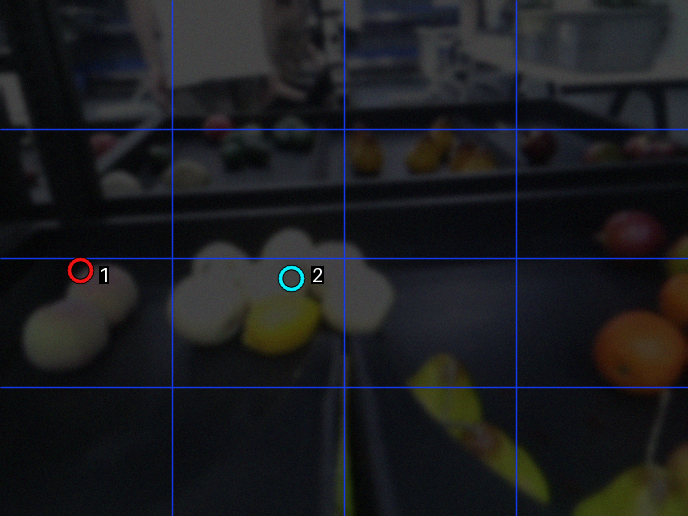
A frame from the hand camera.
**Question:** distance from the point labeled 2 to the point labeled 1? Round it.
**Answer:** ~38 cm

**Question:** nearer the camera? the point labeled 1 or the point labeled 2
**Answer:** the point labeled 2

